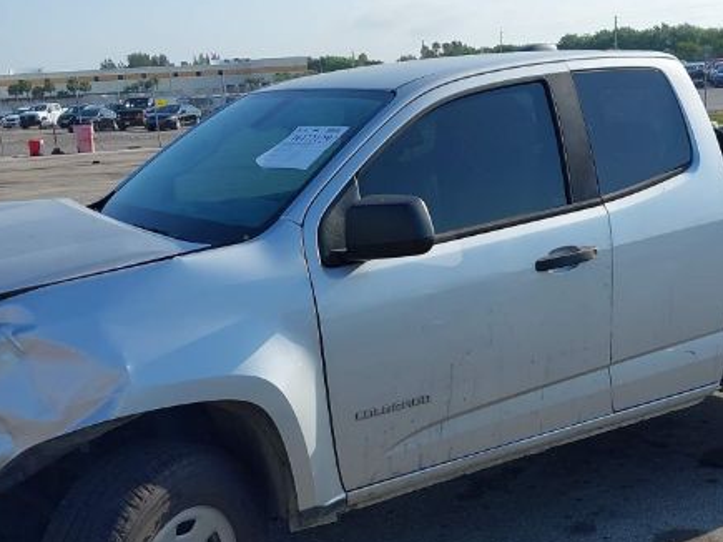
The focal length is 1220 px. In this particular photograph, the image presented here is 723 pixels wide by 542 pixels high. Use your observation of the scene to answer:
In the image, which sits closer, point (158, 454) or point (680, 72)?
point (158, 454)

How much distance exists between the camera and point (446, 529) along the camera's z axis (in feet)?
16.9

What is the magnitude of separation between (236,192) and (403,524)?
5.63 feet

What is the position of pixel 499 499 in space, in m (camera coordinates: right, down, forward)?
(0.62, 1.04, 5.46)

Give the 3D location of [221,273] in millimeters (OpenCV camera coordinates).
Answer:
(-431, 9, 3814)

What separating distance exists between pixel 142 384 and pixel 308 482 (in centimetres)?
71

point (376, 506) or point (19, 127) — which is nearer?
point (376, 506)

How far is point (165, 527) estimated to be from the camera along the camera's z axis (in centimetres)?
365

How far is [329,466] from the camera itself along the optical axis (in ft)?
13.1

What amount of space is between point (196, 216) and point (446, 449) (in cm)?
121

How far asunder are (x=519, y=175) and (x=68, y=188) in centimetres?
1857

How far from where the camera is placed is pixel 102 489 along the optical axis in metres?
3.55

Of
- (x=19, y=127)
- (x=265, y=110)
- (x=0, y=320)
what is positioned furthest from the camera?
(x=19, y=127)

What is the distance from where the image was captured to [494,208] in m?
4.47

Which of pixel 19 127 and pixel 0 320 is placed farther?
pixel 19 127

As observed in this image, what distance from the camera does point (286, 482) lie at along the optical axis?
3.93m

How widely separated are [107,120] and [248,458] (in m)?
58.5

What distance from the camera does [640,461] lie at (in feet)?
19.3

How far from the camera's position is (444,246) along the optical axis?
4.26 m

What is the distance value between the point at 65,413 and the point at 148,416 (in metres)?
0.34

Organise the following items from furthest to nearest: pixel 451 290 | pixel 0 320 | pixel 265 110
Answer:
pixel 265 110 > pixel 451 290 > pixel 0 320

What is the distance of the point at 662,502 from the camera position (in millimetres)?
5314

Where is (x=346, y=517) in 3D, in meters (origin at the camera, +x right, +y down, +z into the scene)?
(-0.07, 1.09, 5.37)
